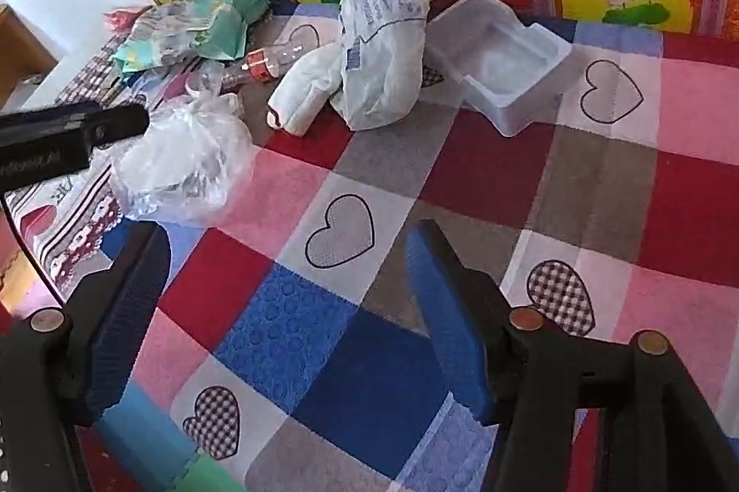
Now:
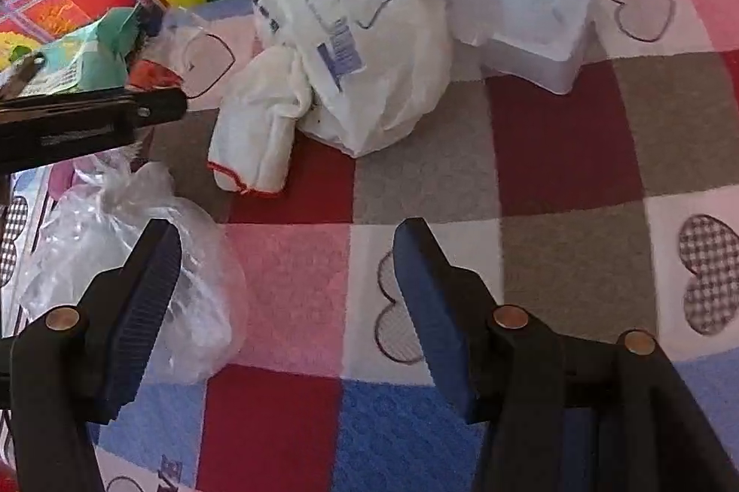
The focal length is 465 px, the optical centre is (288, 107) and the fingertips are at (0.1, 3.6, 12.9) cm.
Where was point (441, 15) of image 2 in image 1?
[415, 51]
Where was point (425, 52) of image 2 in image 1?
[393, 71]
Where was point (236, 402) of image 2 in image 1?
[207, 254]
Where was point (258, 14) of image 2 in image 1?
[339, 20]
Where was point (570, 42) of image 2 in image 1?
[515, 97]
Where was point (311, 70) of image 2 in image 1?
[342, 64]
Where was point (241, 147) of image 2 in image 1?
[285, 100]
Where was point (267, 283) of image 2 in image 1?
[265, 189]
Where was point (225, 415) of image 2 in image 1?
[199, 260]
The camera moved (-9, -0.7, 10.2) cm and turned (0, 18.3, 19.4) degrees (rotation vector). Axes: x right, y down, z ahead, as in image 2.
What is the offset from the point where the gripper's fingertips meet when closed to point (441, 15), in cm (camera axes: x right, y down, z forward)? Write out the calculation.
In image 1: (415, 51)
Lens distortion: small
Corrected for the turn = (415, 51) rotated by (0, -18.3, -19.4) degrees = (241, 39)
Parallax in x = 241 - 441 = -200 px
Pixels from centre = 241 - 288 = -47 px
Depth = (focal length · move right - pixels from centre · move ahead) / parallax = (465 · (-9) - (-47) · 10.2) / (-200) = (-4185 - (-479.4)) / (-200) = -3705.6 / (-200) = 18.5 cm
Right of the camera ≈ 6.4 cm
Down from the camera ≈ -3.9 cm
Offset = (right, down, depth) - fingertips = (6.4, -3.9, 18.5) - (0.1, 3.6, 12.9) = (6.3, -7.5, 5.6) cm
Between the fingers? no
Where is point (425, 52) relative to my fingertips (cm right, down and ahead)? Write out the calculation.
In image 1: (393, 71)
Lens distortion: small
Corrected for the turn = (393, 71) rotated by (0, -18.3, -19.4) degrees = (228, 64)
Parallax in x = 228 - 425 = -197 px
Pixels from centre = 228 - 288 = -60 px
Depth = (focal length · move right - pixels from centre · move ahead) / parallax = (465 · (-9) - (-60) · 10.2) / (-197) = (-4185 - (-612)) / (-197) = -3573 / (-197) = 18.1 cm
Right of the camera ≈ 5.5 cm
Down from the camera ≈ -2.2 cm
Offset = (right, down, depth) - fingertips = (5.5, -2.2, 18.1) - (0.1, 3.6, 12.9) = (5.4, -5.8, 5.2) cm
Between the fingers? no
